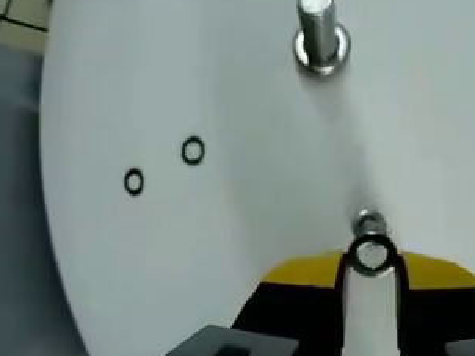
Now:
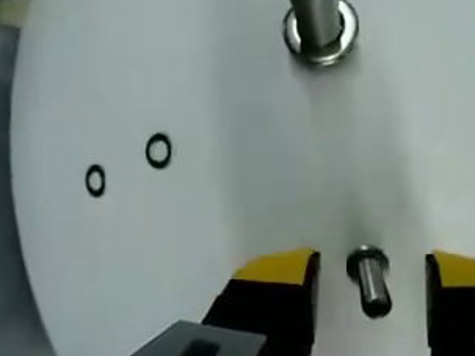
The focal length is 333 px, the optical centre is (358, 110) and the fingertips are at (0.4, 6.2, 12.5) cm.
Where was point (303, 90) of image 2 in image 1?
[309, 97]
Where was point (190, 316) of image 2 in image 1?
[219, 319]
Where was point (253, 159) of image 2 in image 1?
[271, 154]
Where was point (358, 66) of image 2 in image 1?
[351, 75]
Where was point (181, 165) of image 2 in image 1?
[211, 165]
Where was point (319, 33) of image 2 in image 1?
[321, 49]
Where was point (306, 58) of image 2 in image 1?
[311, 69]
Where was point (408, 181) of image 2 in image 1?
[397, 171]
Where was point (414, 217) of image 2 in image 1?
[406, 210]
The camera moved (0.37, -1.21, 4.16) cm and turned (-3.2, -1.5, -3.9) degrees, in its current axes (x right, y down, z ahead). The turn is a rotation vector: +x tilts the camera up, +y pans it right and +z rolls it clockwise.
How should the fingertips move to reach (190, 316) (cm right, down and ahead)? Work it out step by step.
Same point in image 1: (219, 319)
Lens distortion: too large to triangulate
Depth: about 13.3 cm
Right of the camera: about -8.8 cm
Down from the camera: about 10.7 cm
Offset = (right, down, depth) - fingertips = (-8.8, 10.7, 13.3) - (0.4, 6.2, 12.5) = (-9.2, 4.5, 0.8) cm
Between the fingers? no
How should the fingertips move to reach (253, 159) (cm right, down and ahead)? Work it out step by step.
Same point in image 1: (271, 154)
Lens distortion: small
With the camera's turn undone = (271, 154) rotated by (3.2, 1.5, 3.9) degrees = (279, 129)
Disparity in y = 129 - 159 = -30 px
Pixels from centre = 129 - 110 = 19 px
Depth = (focal length * move down - pixels from centre * move ahead) / disparity = (333 * (-1.21) - 19 * 4.16) / (-30) = (-402.93 - 79.04) / (-30) = -481.97 / (-30) = 16.1 cm
Right of the camera: about -5.3 cm
Down from the camera: about 2.4 cm
Offset = (right, down, depth) - fingertips = (-5.3, 2.4, 16.1) - (0.4, 6.2, 12.5) = (-5.7, -3.8, 3.6) cm
Between the fingers? no
